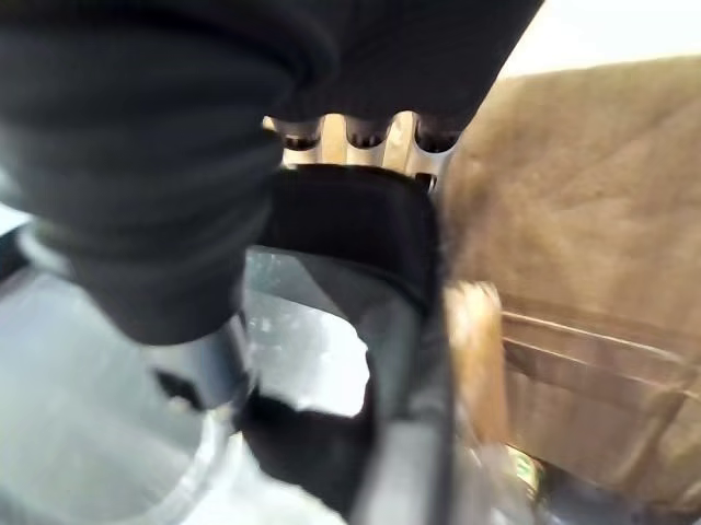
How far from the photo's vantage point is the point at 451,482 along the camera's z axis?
106 millimetres

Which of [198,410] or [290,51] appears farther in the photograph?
[198,410]

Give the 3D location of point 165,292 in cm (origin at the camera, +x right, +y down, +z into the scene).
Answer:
(-3.2, 0.2, 6.5)

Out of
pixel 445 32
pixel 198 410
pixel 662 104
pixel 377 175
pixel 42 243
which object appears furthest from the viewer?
pixel 662 104

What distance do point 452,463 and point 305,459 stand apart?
0.05 meters

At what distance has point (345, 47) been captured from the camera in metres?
0.07

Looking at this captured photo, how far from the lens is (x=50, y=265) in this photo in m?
0.06

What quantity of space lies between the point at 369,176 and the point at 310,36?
0.249 ft

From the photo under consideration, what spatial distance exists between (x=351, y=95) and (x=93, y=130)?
67 mm

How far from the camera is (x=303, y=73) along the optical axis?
2.70 inches

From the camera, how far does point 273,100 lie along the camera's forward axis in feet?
0.20

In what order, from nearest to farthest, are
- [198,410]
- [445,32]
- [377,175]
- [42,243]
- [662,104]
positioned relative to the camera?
[42,243] → [445,32] → [198,410] → [377,175] → [662,104]

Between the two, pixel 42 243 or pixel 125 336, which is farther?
pixel 125 336

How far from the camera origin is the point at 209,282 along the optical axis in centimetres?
6.9

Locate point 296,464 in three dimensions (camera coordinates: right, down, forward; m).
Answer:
(-0.013, 0.062, 0.116)

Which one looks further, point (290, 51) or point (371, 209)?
point (371, 209)

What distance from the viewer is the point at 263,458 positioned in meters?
0.12

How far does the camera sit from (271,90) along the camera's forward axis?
60 mm

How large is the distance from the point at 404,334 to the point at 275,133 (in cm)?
9.4

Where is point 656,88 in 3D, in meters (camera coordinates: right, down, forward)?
(0.160, -0.095, 0.169)

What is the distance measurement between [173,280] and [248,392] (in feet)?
0.19

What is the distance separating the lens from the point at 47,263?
0.197 ft

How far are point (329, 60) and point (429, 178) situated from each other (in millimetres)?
73
